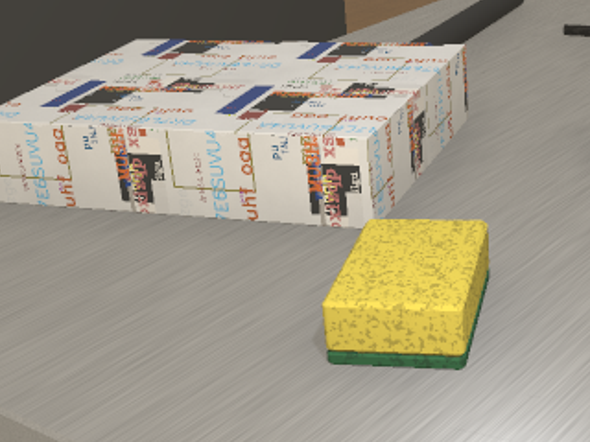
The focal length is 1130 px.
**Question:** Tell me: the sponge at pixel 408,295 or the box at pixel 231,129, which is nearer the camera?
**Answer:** the sponge

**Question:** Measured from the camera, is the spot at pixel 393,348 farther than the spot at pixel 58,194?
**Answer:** no

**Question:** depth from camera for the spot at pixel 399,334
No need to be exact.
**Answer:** 48 centimeters

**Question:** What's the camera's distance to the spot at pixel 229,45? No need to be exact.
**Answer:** 83 centimeters

